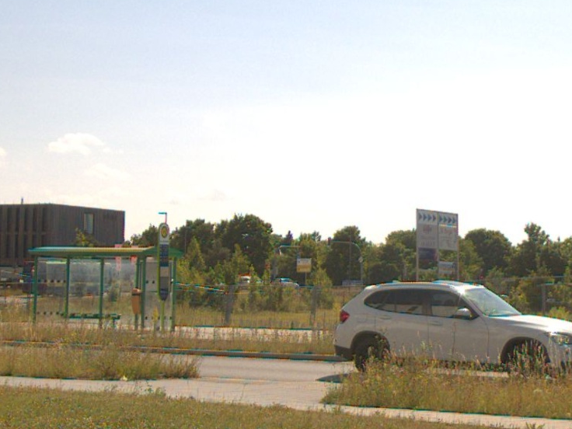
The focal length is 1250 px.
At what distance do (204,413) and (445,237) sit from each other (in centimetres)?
2235

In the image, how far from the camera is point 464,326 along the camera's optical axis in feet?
66.1

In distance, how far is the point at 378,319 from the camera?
68.9ft

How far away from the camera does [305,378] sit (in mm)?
20582

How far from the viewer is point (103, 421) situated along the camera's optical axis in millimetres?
10769

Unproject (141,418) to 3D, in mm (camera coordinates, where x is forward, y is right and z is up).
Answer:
(11129, -1283, -1724)

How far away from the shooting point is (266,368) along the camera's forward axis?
22714 millimetres

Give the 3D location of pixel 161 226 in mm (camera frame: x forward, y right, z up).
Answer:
(37770, -3757, -342)

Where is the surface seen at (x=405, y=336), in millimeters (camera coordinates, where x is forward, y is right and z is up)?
(20645, 1976, -1929)

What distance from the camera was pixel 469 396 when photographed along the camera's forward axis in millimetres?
15118

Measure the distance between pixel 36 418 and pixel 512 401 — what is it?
251 inches

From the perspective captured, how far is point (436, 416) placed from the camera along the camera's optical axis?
1316 centimetres

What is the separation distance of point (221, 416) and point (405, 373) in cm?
530

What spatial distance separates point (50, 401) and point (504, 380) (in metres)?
5.83

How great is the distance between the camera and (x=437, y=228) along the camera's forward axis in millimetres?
32857

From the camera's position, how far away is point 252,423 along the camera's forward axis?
10.9 metres
